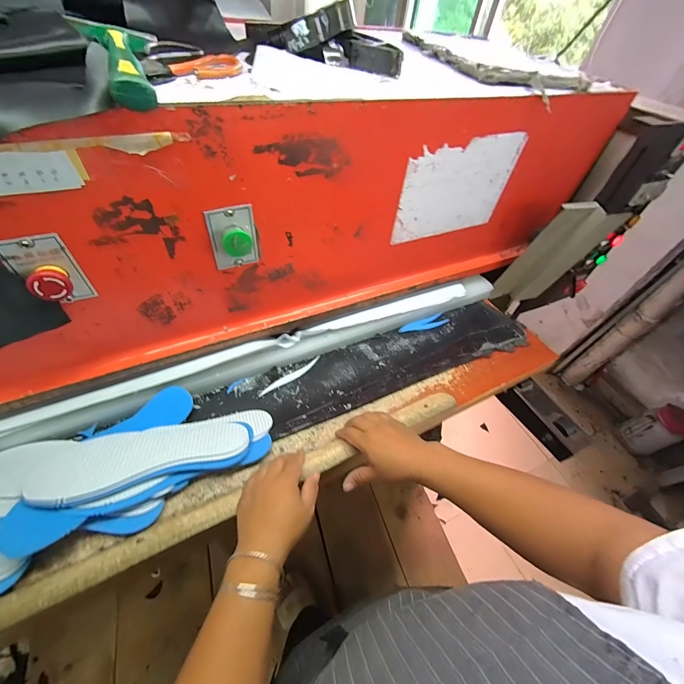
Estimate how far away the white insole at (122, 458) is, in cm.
46.9
